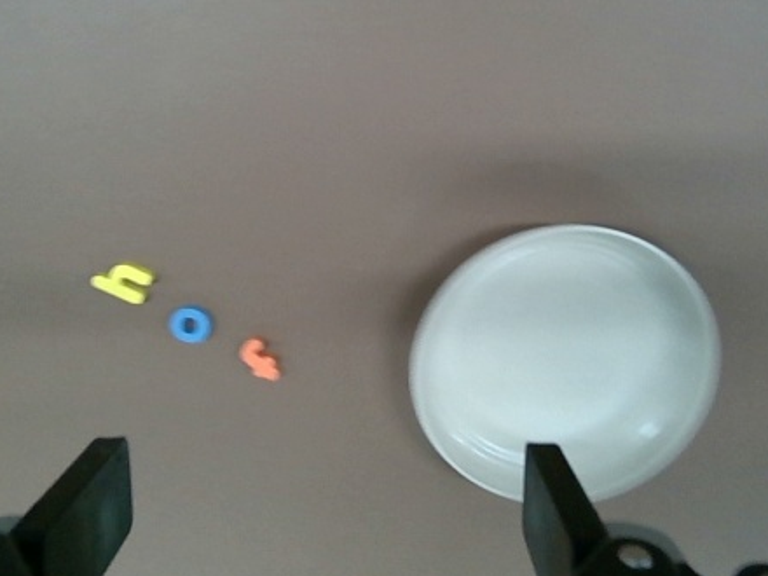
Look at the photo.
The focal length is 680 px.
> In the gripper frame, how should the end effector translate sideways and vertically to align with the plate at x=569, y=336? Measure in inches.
5.6 inches to the right and 2.2 inches down
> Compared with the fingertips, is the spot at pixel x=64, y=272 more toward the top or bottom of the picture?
top
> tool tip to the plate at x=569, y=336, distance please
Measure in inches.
approx. 12.7 inches
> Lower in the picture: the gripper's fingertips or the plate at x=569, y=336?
the gripper's fingertips
